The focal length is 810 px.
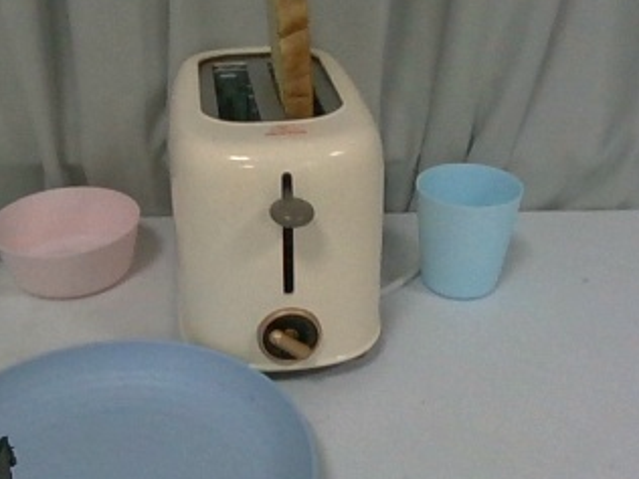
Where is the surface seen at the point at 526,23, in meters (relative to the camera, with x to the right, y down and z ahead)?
(0.155, -0.164, 0.631)

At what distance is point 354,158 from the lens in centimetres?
46.6

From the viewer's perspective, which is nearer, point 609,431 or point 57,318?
point 609,431

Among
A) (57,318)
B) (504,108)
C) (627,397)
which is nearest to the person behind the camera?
(627,397)

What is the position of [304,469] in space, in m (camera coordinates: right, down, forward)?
(-0.009, 0.123, 0.428)

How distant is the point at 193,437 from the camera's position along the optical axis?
1.535 feet

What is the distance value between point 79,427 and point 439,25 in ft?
1.320

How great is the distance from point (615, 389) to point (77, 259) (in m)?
0.378

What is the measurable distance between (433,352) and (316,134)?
0.182 m

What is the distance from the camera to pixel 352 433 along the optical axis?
48.2 cm

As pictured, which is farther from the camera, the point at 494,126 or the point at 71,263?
the point at 494,126

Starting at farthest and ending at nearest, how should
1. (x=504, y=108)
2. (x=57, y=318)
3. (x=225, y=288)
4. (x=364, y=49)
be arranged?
(x=504, y=108) > (x=364, y=49) > (x=57, y=318) > (x=225, y=288)

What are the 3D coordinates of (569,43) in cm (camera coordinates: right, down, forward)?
(19.3, -15.2, 65.0)

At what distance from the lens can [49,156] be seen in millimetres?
659

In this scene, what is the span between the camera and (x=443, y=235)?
1.929ft

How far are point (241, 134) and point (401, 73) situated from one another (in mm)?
228

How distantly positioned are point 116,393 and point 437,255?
251 millimetres

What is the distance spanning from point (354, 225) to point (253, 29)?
0.729 feet

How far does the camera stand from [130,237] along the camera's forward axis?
61.1 cm

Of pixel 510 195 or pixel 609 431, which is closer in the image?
pixel 609 431

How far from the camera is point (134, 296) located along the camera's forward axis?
1.984 feet

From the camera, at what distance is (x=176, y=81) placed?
0.567 m

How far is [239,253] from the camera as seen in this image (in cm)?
46.9
